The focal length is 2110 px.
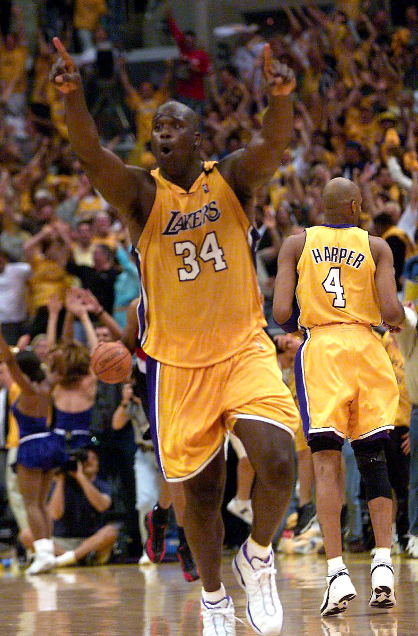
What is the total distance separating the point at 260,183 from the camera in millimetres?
8961

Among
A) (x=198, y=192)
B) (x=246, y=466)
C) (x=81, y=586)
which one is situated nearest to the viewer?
(x=198, y=192)

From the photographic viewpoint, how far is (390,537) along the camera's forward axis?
10844mm

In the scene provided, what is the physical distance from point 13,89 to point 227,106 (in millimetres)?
8743

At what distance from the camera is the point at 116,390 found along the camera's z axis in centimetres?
2062

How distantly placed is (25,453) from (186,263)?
32.7ft

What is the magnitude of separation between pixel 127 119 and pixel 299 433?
1938cm

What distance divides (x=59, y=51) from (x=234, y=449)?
1114cm

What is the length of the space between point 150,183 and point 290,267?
2199 mm

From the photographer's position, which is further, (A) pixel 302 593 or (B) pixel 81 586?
(B) pixel 81 586

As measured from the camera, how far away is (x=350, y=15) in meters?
32.3

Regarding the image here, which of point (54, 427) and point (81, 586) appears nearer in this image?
point (81, 586)

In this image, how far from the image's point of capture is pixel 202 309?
9117mm

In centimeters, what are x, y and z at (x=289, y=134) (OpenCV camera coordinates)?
(33, -75, 860)

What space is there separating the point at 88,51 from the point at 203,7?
2.47 metres

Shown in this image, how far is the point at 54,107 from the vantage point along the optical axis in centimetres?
3741

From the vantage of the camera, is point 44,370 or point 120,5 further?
point 120,5

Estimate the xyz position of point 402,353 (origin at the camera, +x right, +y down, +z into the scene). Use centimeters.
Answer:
(146, 27, 1597)

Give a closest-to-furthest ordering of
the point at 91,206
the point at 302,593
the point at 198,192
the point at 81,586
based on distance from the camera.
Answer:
1. the point at 198,192
2. the point at 302,593
3. the point at 81,586
4. the point at 91,206

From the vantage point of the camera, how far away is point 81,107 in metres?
8.61

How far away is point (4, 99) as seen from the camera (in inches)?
1490

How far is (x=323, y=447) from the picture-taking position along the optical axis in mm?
10836

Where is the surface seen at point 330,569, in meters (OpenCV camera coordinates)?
(0.60, 1.25, 10.46)
